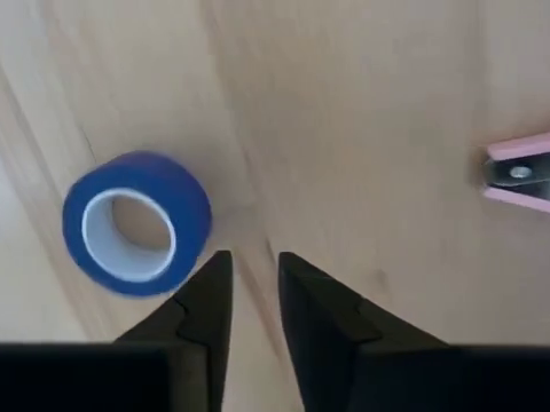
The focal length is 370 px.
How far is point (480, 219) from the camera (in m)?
0.151
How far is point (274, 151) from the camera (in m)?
0.157
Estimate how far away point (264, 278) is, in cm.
18.0
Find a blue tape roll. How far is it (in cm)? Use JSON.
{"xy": [136, 270], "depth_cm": 16.6}
